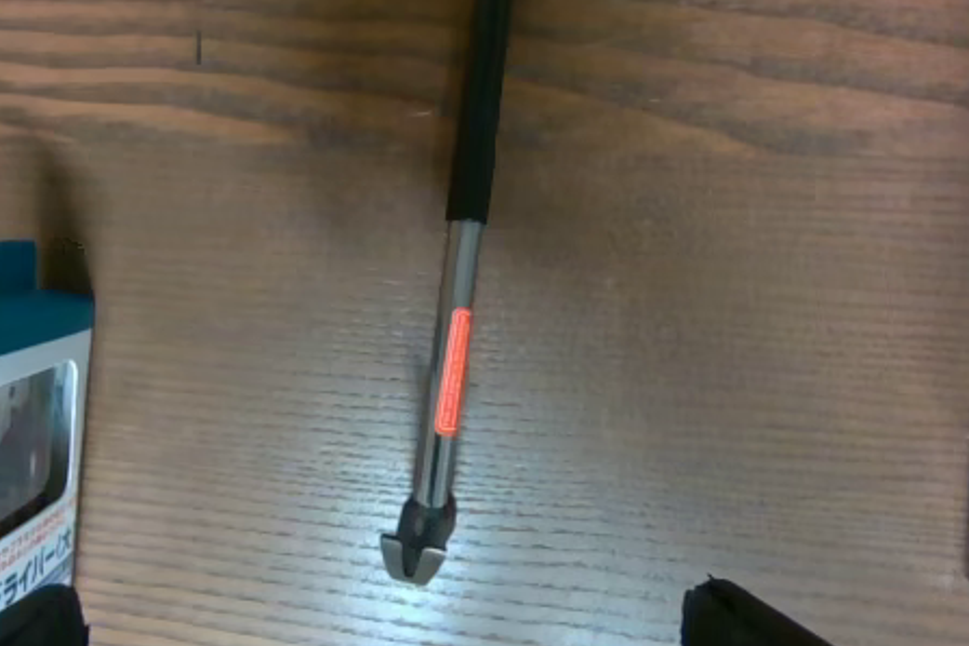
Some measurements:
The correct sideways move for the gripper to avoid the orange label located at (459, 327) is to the left.
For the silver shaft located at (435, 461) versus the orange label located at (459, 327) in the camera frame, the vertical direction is down.
